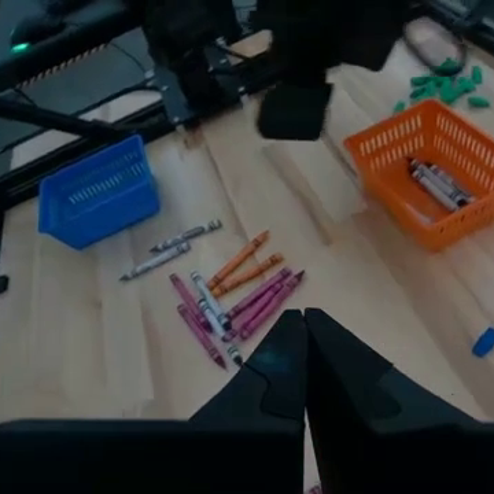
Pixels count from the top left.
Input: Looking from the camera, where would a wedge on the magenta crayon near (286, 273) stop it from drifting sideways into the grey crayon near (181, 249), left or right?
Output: left
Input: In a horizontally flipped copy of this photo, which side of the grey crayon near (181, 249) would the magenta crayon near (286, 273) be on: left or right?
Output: left
